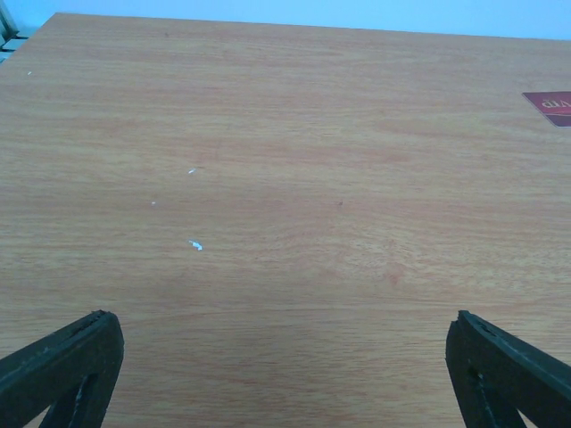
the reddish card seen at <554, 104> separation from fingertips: 14.2 inches
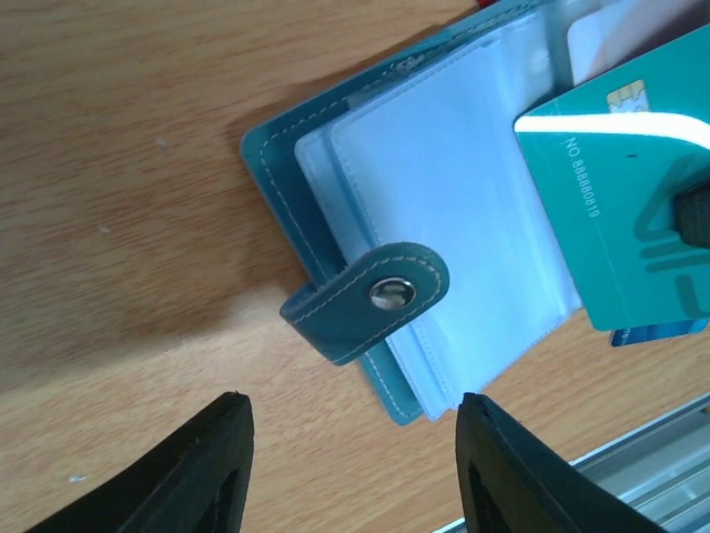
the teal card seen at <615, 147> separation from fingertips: 3.8 inches
